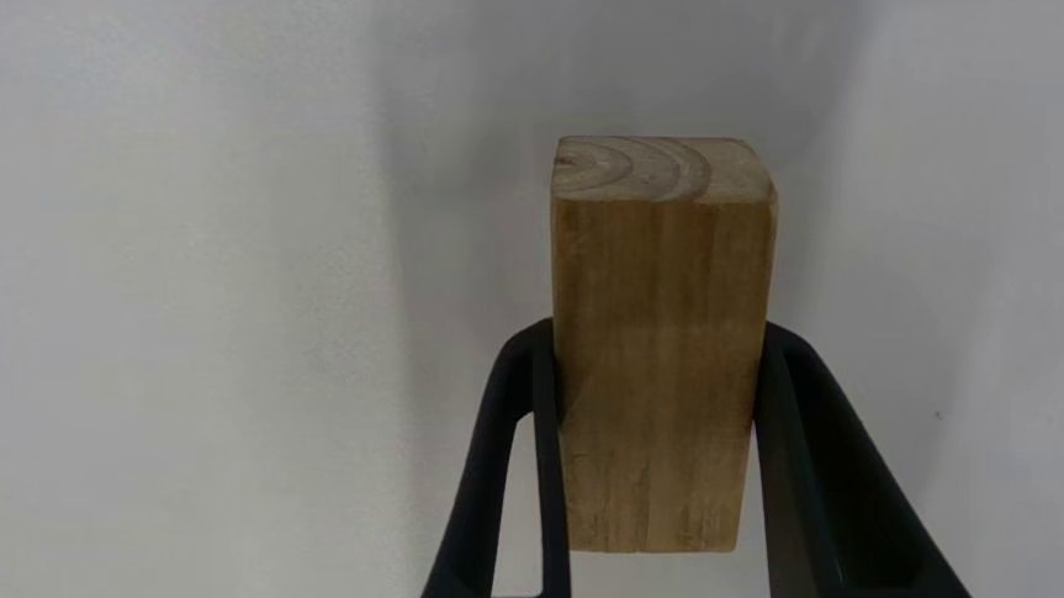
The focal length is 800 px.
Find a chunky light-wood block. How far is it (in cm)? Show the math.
Location: (658, 234)
Opposite edges: (554, 345), (762, 345)
Apparent size = 762 - 554 = 208 px
Actual size: about 2.8 cm
Distance from the camera = focal length * actual size / apparent size = 800 * 2.8 / 208 = 10.8 cm
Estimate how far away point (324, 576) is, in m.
0.17
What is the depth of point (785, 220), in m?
0.14
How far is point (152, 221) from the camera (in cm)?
13.0
